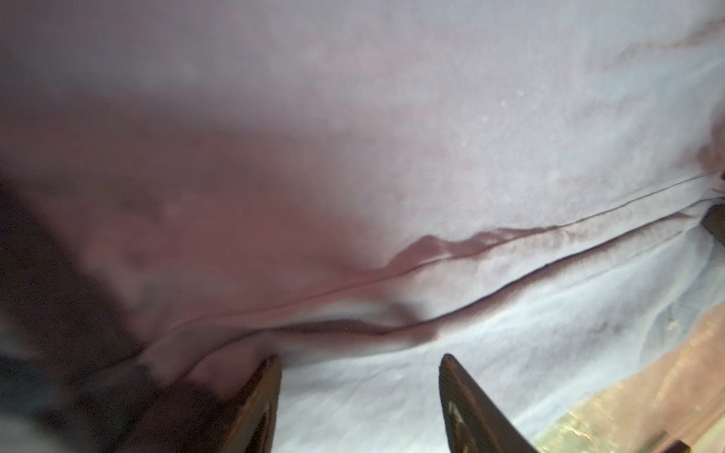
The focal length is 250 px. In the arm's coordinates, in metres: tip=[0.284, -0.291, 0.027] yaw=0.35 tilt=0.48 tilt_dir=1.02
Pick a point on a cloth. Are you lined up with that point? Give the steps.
Cloth: pixel (253, 153)
Where the gripper would land: (350, 358)
Error right in the image ≈ -0.031 m
Error up in the image ≈ 0.073 m
Image right, in the arm's axes = (cos(yaw), sin(yaw)) = (cos(0.35), sin(0.35)) = (0.939, 0.343)
Image up, in the arm's axes = (-sin(yaw), cos(yaw)) = (-0.343, 0.939)
Move = error right × image right + error up × image up = -0.031 × (0.939, 0.343) + 0.073 × (-0.343, 0.939) = (-0.054, 0.058) m
Target = tip + move = (0.284, -0.291) + (-0.054, 0.058) = (0.230, -0.233) m
Length of the move = √((-0.054)² + 0.058²) = 0.079 m
Lined up (within 0.02 m)? 0.079 ≥ 0.02, so no
